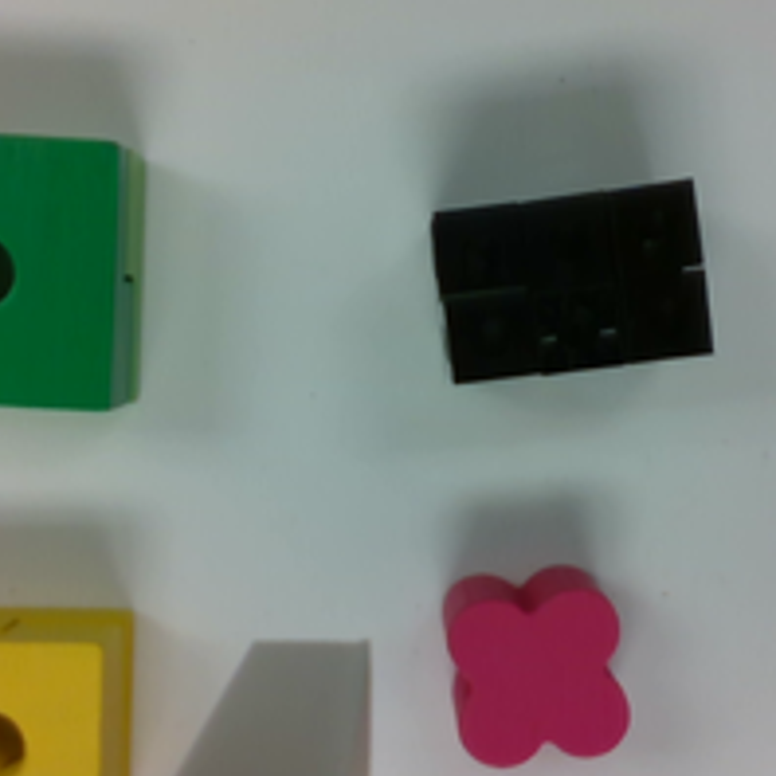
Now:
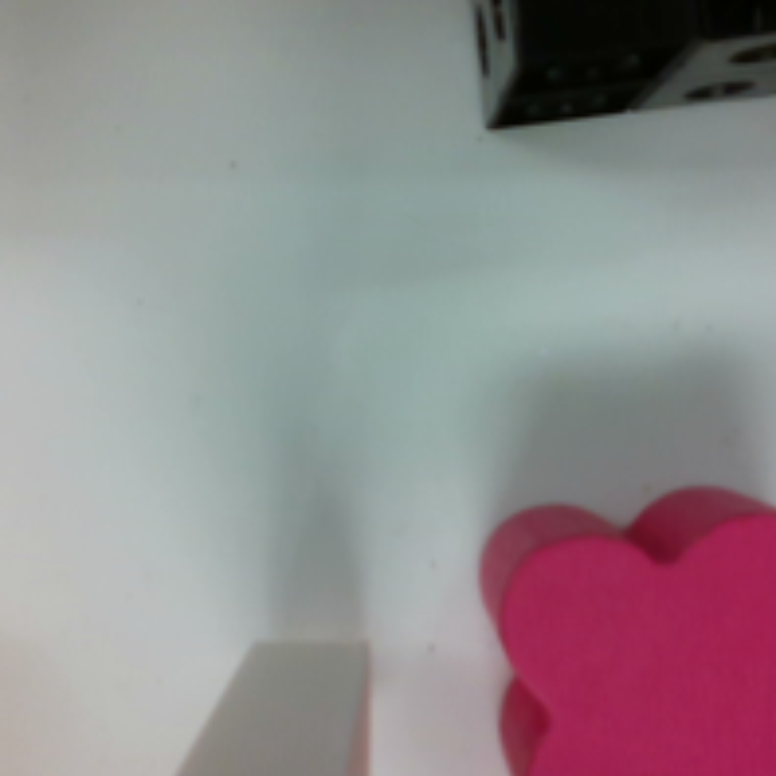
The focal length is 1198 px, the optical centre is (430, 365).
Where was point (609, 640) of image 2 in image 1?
[501, 650]
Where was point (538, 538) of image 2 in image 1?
[468, 599]
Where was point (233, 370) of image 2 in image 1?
[311, 503]
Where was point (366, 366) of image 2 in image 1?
[382, 501]
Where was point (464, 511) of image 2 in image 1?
[434, 578]
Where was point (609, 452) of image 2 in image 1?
[511, 547]
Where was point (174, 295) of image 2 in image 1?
[281, 464]
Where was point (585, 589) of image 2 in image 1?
[489, 625]
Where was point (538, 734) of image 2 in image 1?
[466, 696]
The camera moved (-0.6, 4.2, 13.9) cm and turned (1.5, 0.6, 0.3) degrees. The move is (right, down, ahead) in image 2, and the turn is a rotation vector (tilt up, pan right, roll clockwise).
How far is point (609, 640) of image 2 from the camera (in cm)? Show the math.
In image 1: (501, 650)
Lens distortion: small
Without the rotation = (501, 650) rotated by (-1.5, -0.6, -0.3) degrees = (490, 683)
Shift in x = 490 − 609 = -119 px
Pixels from centre = 490 − 430 = 60 px
Depth = (focal length × move right − pixels from centre × move ahead) ÷ shift = (1198 × (-0.6) − 60 × 13.9) ÷ (-119) = (-718.8 − 834) ÷ (-119) = -1552.8 ÷ (-119) = 13.0 cm
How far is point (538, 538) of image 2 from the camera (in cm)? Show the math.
In image 1: (468, 599)
Lens distortion: small
Without the rotation = (468, 599) rotated by (-1.5, -0.6, -0.3) degrees = (457, 631)
Shift in y = 631 − 538 = 93 px
Pixels from centre = 631 − 365 = 266 px
Depth = (focal length × move down − pixels from centre × move ahead) ÷ shift = (1198 × 4.2 − 266 × 13.9) ÷ 93 = (5031.6 − 3697.4) ÷ 93 = 1334.2 ÷ 93 = 14.3 cm
